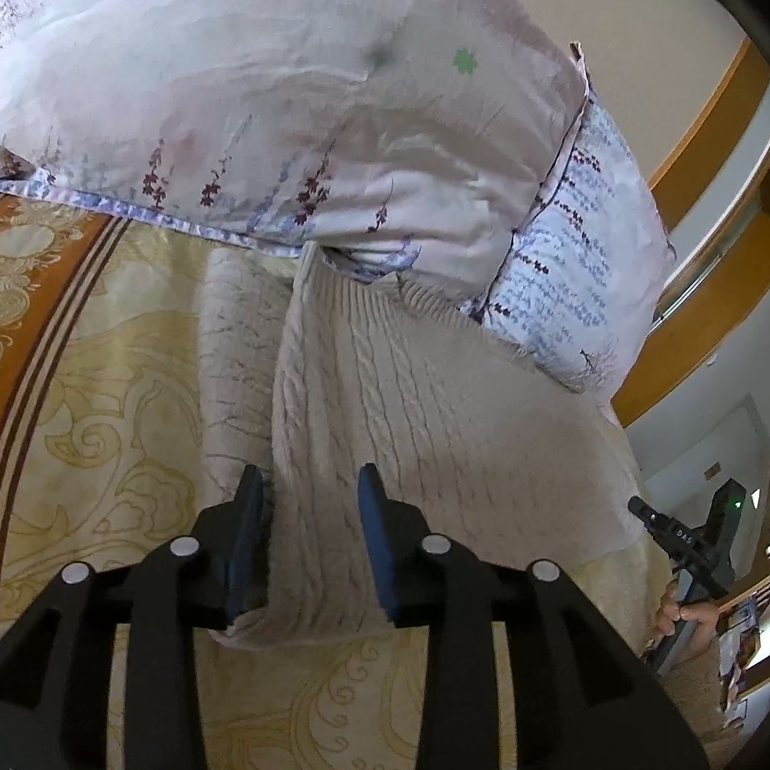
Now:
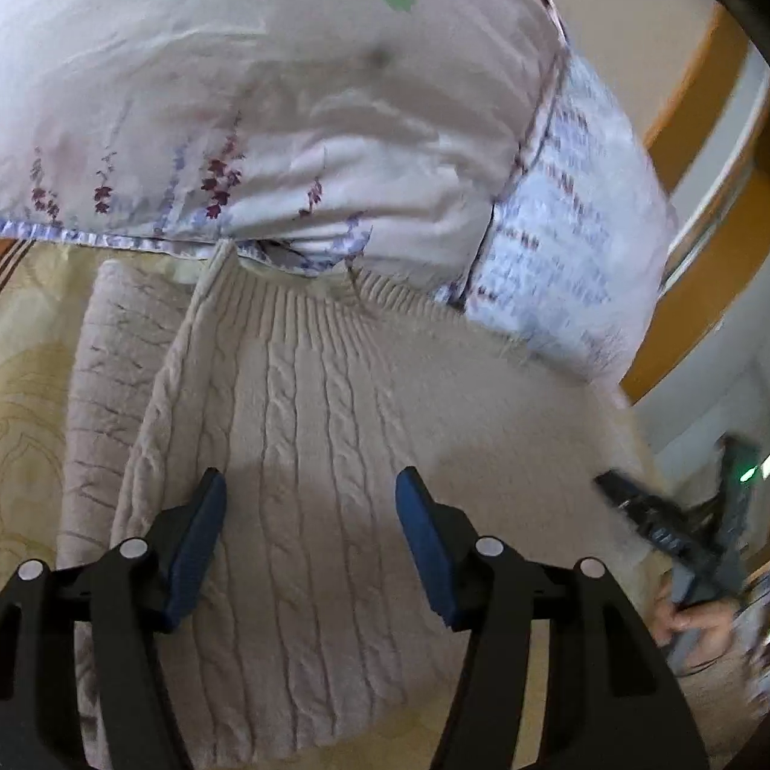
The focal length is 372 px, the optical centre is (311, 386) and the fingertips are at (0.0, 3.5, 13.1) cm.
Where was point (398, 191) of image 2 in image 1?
[443, 219]
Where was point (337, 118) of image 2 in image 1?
[404, 156]
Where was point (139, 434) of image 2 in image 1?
[275, 387]
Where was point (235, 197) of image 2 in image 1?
[319, 209]
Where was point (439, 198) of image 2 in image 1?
[473, 227]
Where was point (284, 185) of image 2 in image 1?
[358, 205]
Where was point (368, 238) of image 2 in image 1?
[417, 256]
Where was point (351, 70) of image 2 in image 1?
[422, 119]
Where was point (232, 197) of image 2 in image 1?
[317, 209]
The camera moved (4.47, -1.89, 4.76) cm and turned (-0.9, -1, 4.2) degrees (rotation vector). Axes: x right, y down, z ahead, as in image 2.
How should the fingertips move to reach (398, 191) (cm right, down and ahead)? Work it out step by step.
In image 1: (443, 219)
Lens distortion: too large to triangulate
Depth ≈ 21.6 cm
Right of the camera ≈ 5.7 cm
Down from the camera ≈ -12.9 cm
From the fingertips = (right, down, depth) - fingertips = (5.7, -12.9, 21.6) - (0.0, 3.5, 13.1) = (5.7, -16.4, 8.5) cm
Is that point where the fingertips would close? no
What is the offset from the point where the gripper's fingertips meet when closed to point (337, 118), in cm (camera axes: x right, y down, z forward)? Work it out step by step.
In image 1: (404, 156)
Lens distortion: too large to triangulate
Depth ≈ 17.5 cm
Right of the camera ≈ 1.5 cm
Down from the camera ≈ -15.6 cm
From the fingertips = (right, down, depth) - fingertips = (1.5, -15.6, 17.5) - (0.0, 3.5, 13.1) = (1.5, -19.1, 4.4) cm
Is that point where the fingertips would close? no
